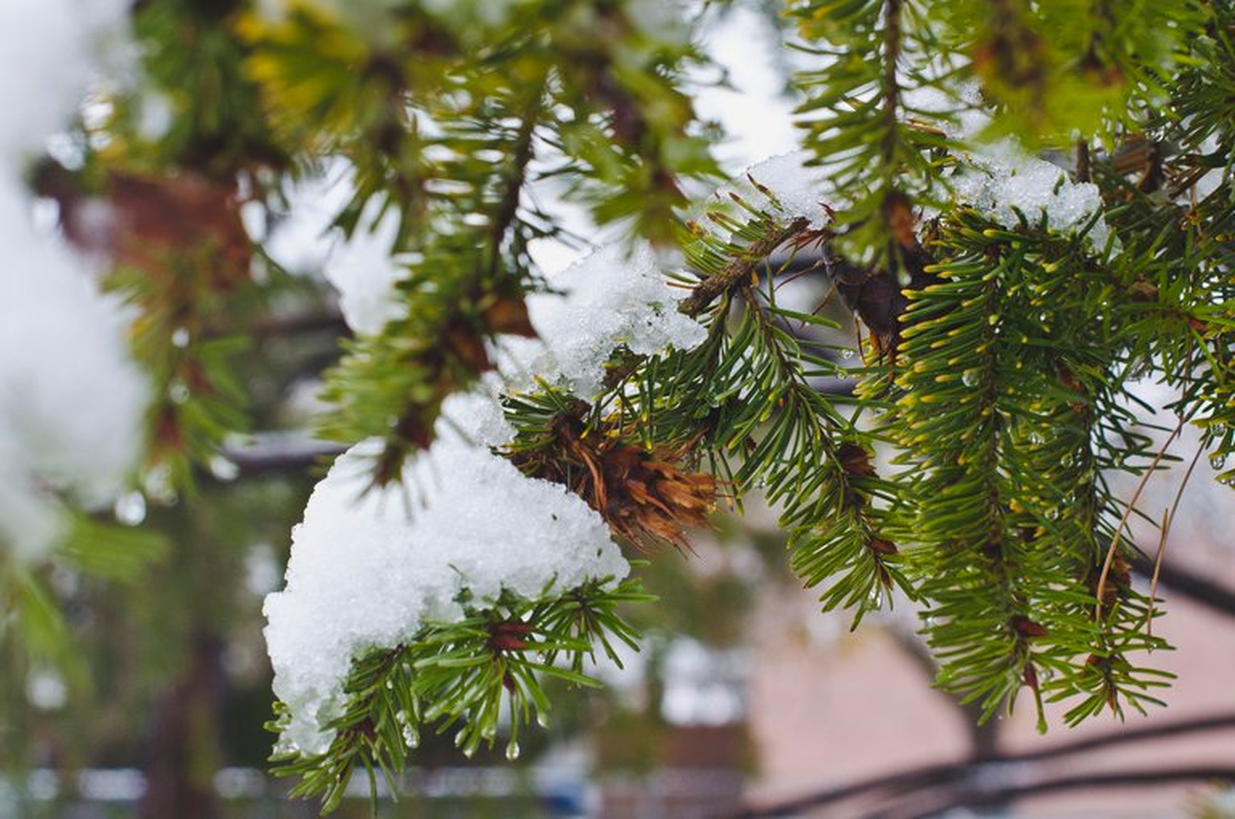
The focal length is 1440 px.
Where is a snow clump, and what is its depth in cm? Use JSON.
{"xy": [417, 559], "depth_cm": 40.0}
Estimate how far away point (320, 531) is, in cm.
42.2
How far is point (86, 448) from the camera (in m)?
0.36
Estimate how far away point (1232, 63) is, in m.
0.42
